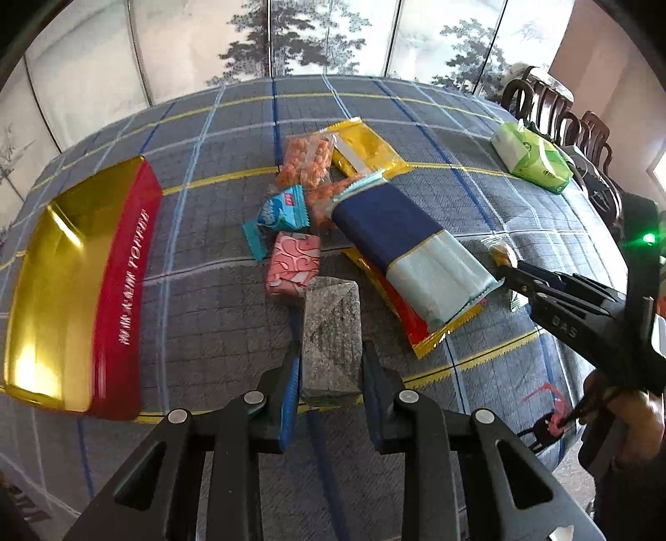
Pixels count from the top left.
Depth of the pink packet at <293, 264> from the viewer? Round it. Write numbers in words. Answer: Six inches.
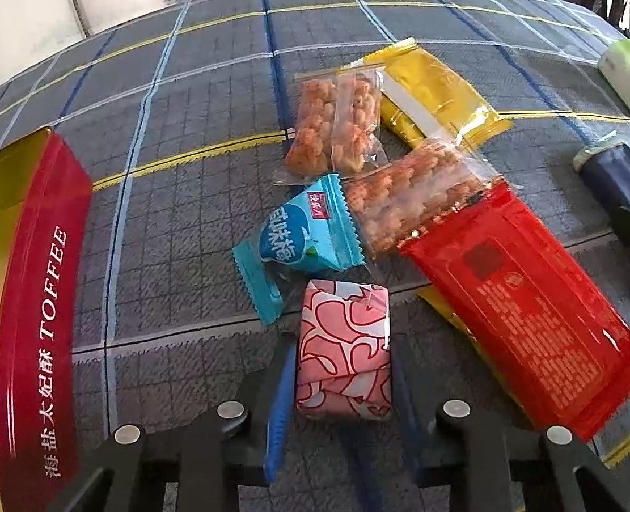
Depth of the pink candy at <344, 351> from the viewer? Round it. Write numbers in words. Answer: Four inches.
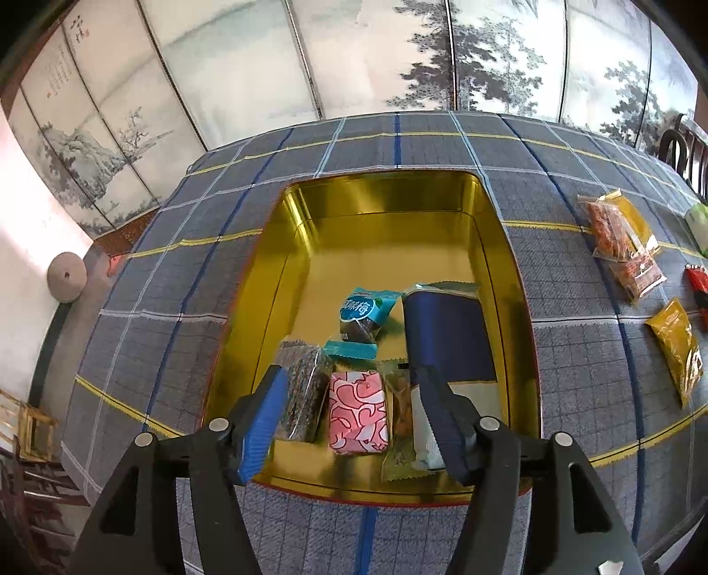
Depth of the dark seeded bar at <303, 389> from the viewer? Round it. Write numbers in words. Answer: Five inches.
